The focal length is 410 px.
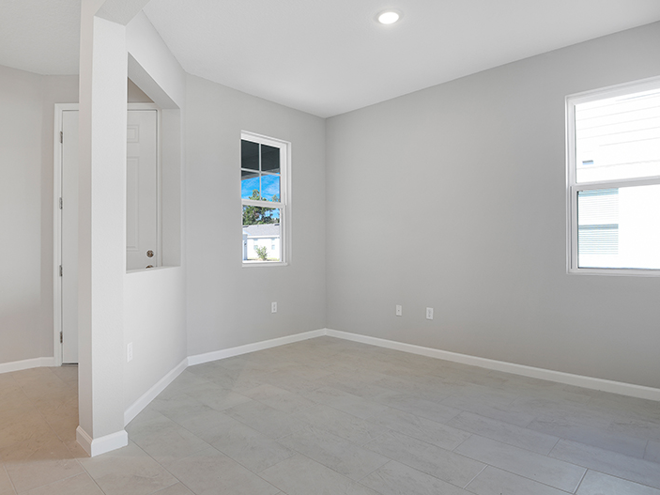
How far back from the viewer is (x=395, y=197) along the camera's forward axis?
462 centimetres

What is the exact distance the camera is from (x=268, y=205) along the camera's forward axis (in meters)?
4.70

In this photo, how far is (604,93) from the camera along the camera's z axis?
3.36 meters

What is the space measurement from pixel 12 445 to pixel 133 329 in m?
0.86

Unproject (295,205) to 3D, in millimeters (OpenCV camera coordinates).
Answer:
(-422, -502, 4894)

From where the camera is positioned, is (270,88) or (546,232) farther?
(270,88)

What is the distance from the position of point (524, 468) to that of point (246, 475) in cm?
137

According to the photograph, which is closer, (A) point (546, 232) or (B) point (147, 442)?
(B) point (147, 442)

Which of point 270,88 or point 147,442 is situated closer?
point 147,442

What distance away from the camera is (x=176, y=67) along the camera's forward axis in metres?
3.55

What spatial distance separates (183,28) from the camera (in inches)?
120

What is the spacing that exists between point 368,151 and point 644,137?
2.53m

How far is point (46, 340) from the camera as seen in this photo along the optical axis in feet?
12.4

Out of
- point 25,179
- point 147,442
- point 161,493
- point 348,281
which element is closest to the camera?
point 161,493

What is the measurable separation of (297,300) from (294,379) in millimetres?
1552

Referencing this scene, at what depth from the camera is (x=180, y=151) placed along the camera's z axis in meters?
3.64

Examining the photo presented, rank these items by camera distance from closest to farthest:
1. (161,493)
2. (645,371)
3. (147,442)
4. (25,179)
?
(161,493)
(147,442)
(645,371)
(25,179)

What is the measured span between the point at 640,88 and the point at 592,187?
769mm

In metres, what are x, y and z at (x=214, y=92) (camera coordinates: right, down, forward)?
(-1.15, -1.54, 4.04)

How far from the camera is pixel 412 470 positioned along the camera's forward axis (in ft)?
6.76

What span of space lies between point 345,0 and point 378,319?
126 inches

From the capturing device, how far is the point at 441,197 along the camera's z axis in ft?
13.9

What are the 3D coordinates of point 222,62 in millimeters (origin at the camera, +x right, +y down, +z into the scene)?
(-968, -1647, 3630)
